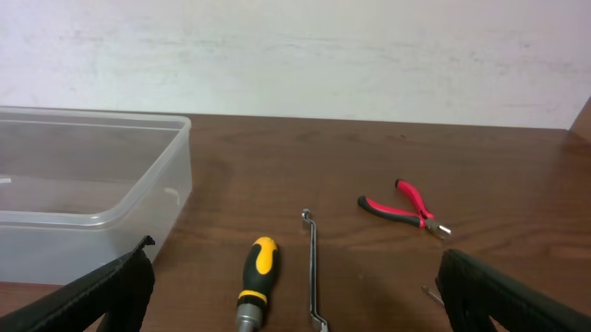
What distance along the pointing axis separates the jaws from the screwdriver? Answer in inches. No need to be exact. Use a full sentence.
To be level with the screwdriver, the gripper must still advance 5 in.
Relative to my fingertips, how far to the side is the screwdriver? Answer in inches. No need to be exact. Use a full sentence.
The left/right gap between the gripper fingers and the screwdriver measures 1 in to the left.
